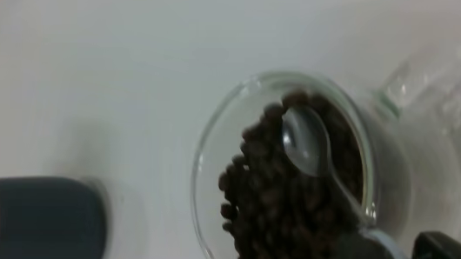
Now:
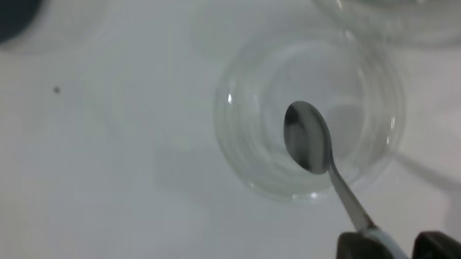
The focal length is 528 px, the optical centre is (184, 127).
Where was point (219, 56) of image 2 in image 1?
out of view
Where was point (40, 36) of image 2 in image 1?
out of view
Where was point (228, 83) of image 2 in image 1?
out of view
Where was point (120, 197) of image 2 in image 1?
out of view
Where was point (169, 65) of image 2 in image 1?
out of view
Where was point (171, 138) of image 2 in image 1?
out of view
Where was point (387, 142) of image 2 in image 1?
out of view
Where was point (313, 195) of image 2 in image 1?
out of view
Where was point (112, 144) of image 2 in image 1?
out of view
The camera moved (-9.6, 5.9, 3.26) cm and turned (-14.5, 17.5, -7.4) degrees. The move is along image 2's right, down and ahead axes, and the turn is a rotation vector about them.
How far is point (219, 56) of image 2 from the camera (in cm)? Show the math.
Match in image 1: out of view, so can't triangulate
Depth ≈ 28.1 cm
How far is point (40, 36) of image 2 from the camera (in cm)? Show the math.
Match in image 1: out of view, so can't triangulate
Depth ≈ 35.3 cm
